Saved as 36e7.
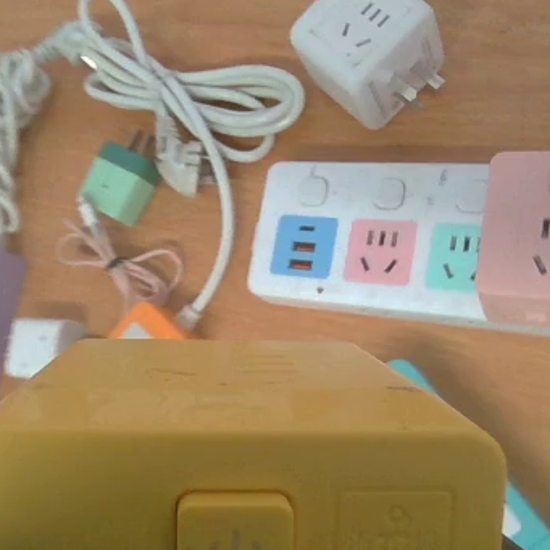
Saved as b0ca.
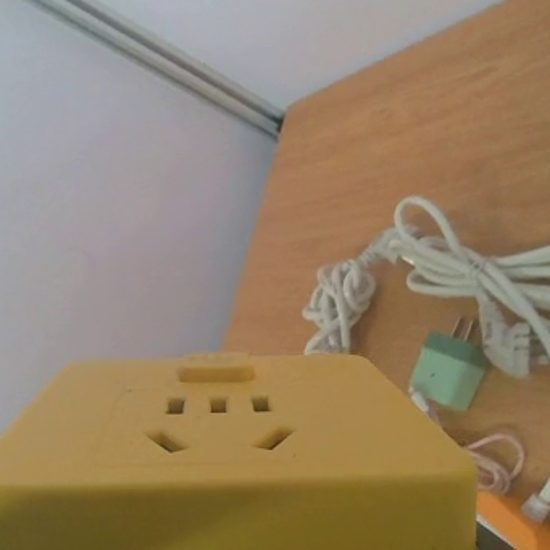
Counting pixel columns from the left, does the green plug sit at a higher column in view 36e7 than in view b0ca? no
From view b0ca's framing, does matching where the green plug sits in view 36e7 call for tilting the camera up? no
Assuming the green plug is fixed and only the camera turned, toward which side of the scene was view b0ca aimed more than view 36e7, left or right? left
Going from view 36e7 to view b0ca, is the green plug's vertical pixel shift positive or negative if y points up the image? negative
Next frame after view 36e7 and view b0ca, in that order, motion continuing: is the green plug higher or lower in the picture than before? lower
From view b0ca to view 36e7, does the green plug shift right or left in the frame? left
